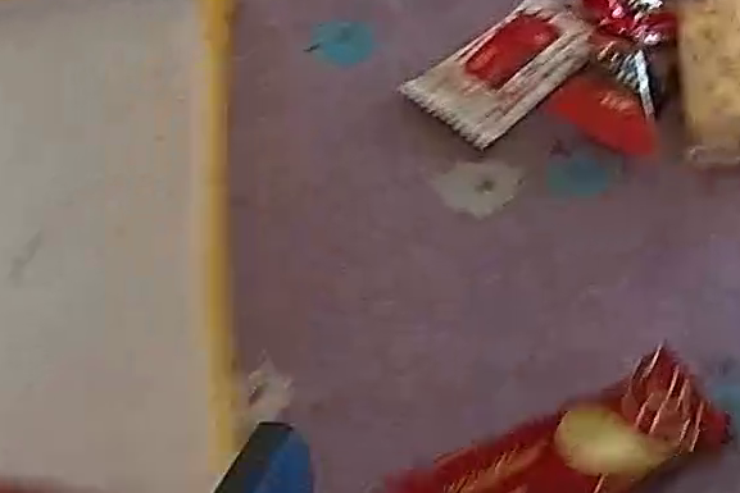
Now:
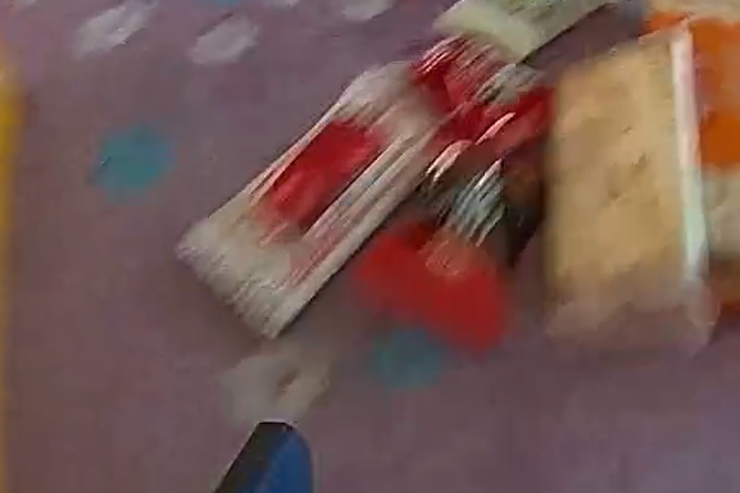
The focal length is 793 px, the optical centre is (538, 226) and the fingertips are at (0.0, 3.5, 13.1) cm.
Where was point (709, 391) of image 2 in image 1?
out of view
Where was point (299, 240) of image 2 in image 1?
[496, 91]
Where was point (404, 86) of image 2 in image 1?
[565, 2]
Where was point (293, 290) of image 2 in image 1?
[494, 122]
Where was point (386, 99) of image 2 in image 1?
[553, 9]
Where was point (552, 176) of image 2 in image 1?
[681, 61]
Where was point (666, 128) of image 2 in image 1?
out of view
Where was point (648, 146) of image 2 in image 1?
out of view
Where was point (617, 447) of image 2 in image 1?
out of view
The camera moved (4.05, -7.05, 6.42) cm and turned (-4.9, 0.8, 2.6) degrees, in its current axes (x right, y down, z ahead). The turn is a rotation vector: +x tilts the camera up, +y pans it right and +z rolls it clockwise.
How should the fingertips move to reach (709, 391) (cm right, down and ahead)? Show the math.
In image 1: out of view, so can't triangulate
Estimated depth ≈ 18.7 cm
Right of the camera ≈ 4.2 cm
Down from the camera ≈ 4.0 cm
From the fingertips = (right, down, depth) - fingertips = (4.2, 4.0, 18.7) - (0.0, 3.5, 13.1) = (4.2, 0.5, 5.6) cm
Between the fingers? no
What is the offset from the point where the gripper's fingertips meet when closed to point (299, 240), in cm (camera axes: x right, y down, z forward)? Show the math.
In image 1: (496, 91)
Lens distortion: small
Corrected for the turn = (496, 91) rotated by (4.9, -0.8, -2.6) degrees = (476, 22)
Shift in y = 22 - 240 = -218 px
Pixels from centre = 22 - 226 = -204 px
Depth = (focal length × move down - pixels from centre × move ahead) / shift = (793 × (-7.05) - (-204) × 6.42) / (-218) = (-5590.65 - (-1309.68)) / (-218) = -4280.97 / (-218) = 19.6 cm
Right of the camera ≈ -6.1 cm
Down from the camera ≈ 0.3 cm
From the fingertips = (right, down, depth) - fingertips = (-6.1, 0.3, 19.6) - (0.0, 3.5, 13.1) = (-6.1, -3.2, 6.5) cm
Between the fingers? no
